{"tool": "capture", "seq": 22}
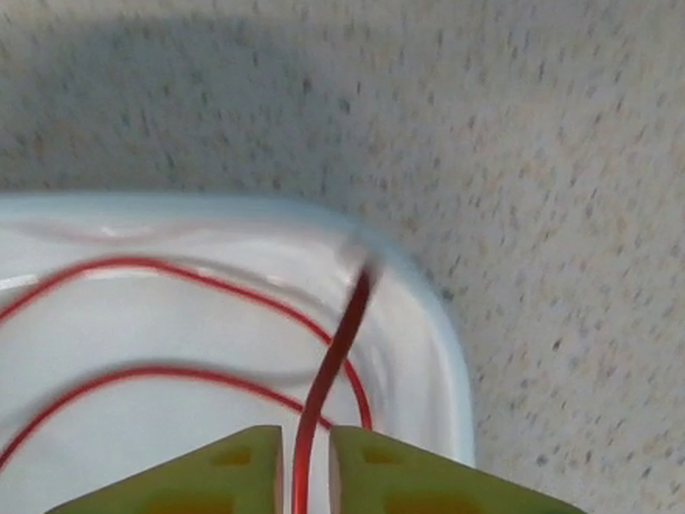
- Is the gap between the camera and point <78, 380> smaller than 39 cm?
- yes
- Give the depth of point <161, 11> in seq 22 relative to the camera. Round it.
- I'd estimate 19 cm.
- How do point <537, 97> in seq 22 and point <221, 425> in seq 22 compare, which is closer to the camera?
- Point <221, 425> in seq 22 is the nearer one.
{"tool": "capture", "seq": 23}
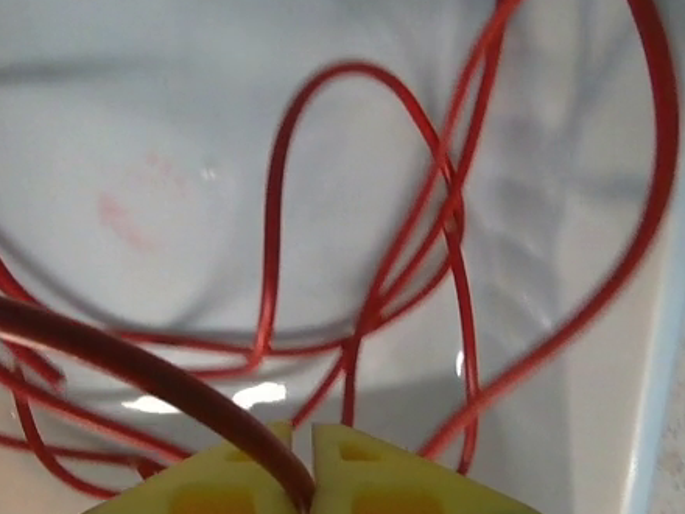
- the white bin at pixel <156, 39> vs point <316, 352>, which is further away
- Point <316, 352>, I'd say.
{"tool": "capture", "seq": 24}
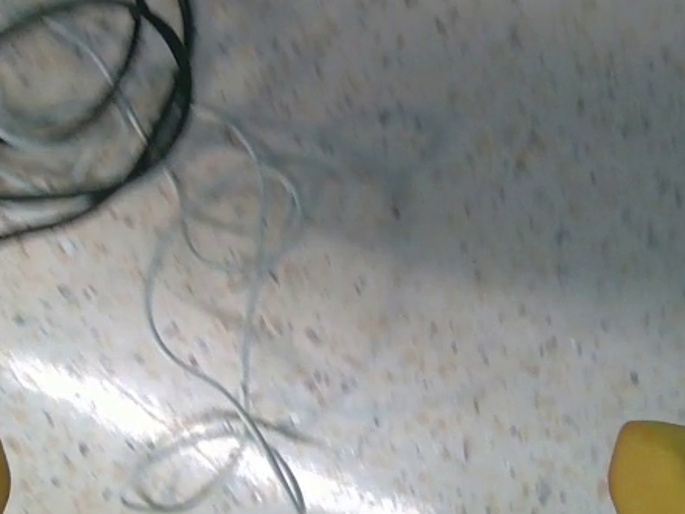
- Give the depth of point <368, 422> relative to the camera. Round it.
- Point <368, 422> sits about 19 cm away.
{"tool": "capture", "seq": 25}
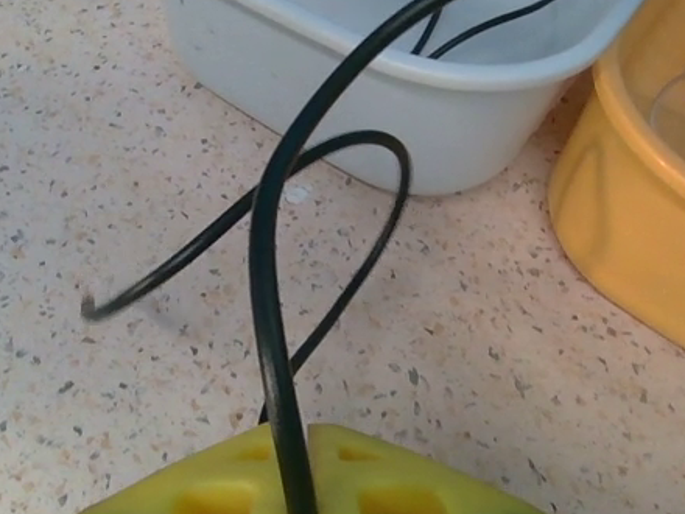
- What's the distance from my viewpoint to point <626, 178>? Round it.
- Point <626, 178> sits about 16 cm away.
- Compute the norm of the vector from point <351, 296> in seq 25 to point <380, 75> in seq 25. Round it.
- About 7 cm.
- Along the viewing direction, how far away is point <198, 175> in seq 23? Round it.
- Around 15 cm.
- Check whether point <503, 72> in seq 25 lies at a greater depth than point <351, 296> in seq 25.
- no
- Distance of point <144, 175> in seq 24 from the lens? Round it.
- 18 cm from the camera.
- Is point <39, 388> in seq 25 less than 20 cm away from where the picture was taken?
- yes
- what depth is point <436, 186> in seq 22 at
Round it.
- Roughly 21 cm from the viewpoint.
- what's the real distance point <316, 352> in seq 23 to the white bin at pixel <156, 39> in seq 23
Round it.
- That's roughly 9 cm.
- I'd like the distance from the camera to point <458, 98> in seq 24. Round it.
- 18 cm or so.
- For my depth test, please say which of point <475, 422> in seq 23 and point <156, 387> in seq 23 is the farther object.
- Probably point <475, 422> in seq 23.
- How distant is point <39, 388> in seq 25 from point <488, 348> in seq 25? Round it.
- Around 13 cm.
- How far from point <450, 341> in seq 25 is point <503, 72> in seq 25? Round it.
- Somewhere around 8 cm.
